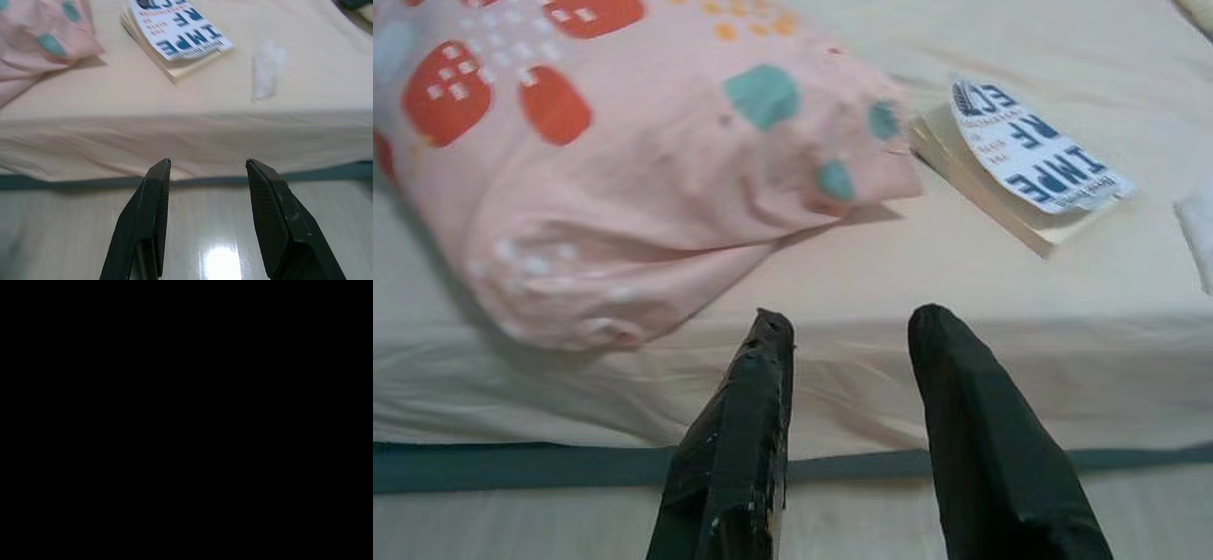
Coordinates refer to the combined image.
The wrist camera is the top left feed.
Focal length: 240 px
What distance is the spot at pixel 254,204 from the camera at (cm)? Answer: 9.9 cm
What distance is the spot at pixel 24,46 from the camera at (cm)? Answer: 33.4 cm
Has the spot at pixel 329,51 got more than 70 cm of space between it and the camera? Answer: no
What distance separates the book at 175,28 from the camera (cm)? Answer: 43.2 cm
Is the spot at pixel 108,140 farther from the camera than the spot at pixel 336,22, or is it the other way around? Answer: the spot at pixel 336,22
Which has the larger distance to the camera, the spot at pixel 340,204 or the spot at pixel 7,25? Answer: the spot at pixel 340,204
